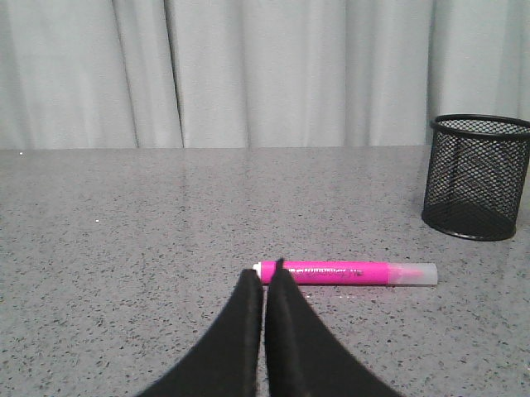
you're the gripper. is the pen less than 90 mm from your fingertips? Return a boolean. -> False
